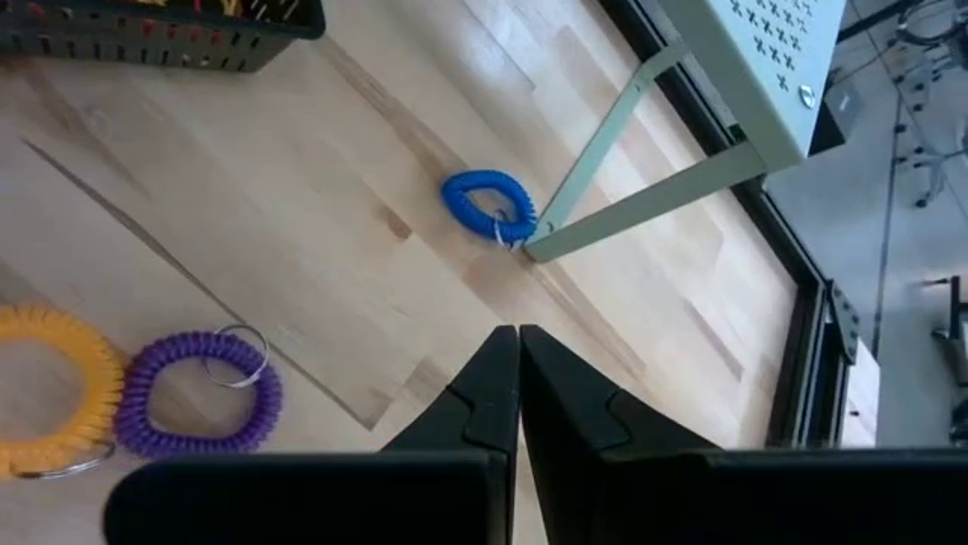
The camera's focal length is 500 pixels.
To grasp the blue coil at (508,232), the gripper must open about 5.2 cm.
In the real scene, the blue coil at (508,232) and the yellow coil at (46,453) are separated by 21.1 cm, point to point.
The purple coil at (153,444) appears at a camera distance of 16.7 cm.
